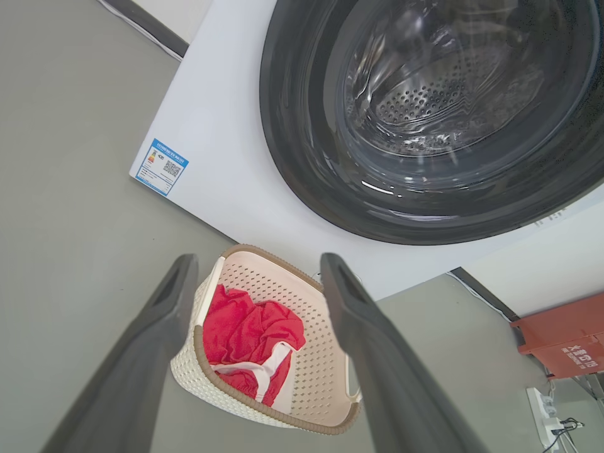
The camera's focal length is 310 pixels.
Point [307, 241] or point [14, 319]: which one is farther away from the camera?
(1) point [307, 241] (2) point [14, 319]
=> (1)
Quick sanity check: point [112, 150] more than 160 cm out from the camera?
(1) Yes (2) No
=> (2)
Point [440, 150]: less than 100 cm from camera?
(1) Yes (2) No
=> (1)
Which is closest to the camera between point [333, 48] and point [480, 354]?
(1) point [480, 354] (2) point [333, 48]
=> (2)
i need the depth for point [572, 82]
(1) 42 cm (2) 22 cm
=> (1)
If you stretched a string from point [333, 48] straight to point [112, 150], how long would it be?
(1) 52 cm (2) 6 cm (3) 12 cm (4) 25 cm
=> (1)
